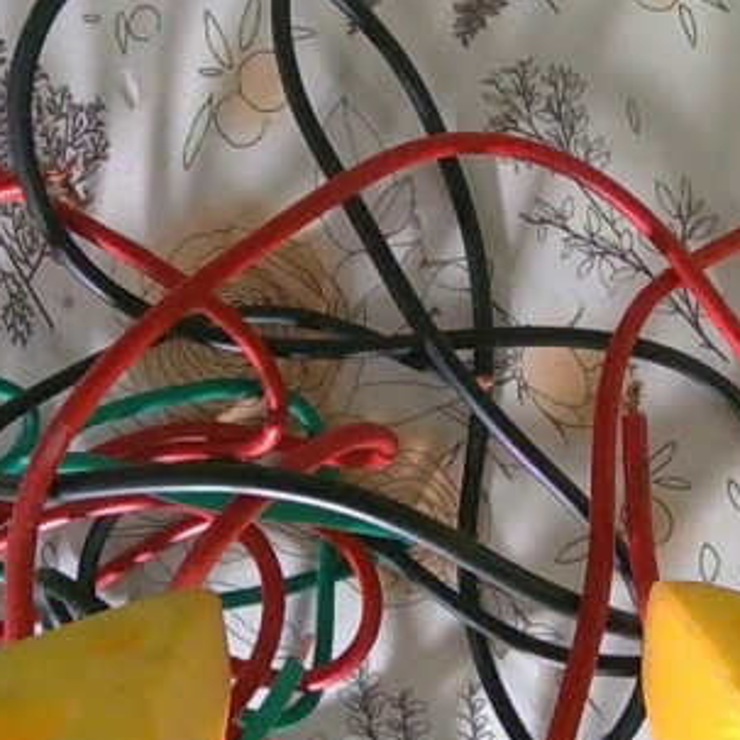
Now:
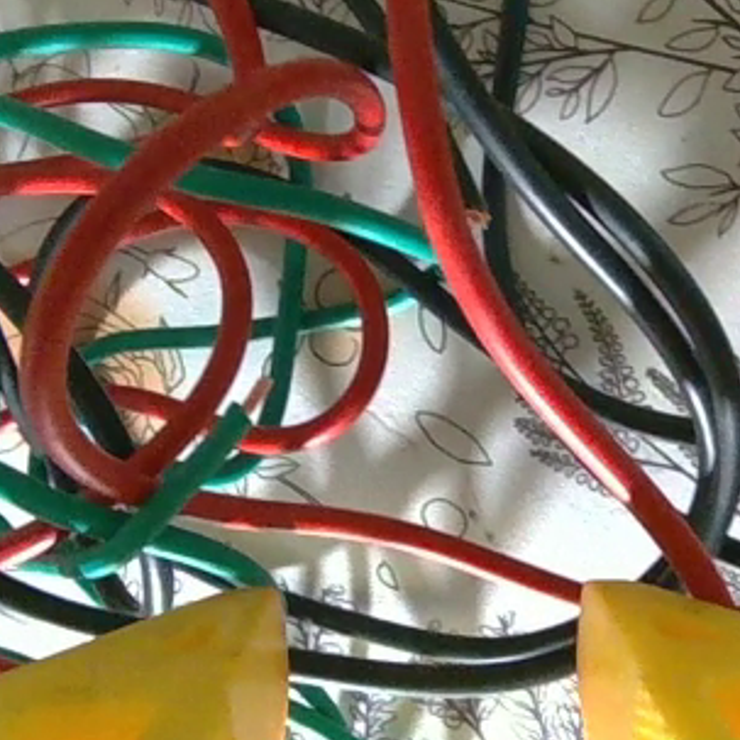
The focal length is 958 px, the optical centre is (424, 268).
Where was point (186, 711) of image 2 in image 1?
on the gripper
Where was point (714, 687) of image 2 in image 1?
on the gripper
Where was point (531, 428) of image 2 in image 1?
out of view
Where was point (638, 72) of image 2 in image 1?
out of view
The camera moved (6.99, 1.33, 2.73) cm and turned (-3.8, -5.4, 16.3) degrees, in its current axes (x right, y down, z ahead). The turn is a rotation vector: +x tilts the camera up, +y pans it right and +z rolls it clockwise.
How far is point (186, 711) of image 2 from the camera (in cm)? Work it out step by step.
In image 1: it moves with the camera, so can't triangulate
Estimated depth ≈ 6.8 cm
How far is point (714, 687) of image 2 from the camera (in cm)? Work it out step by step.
In image 1: it moves with the camera, so can't triangulate
Estimated depth ≈ 7.0 cm
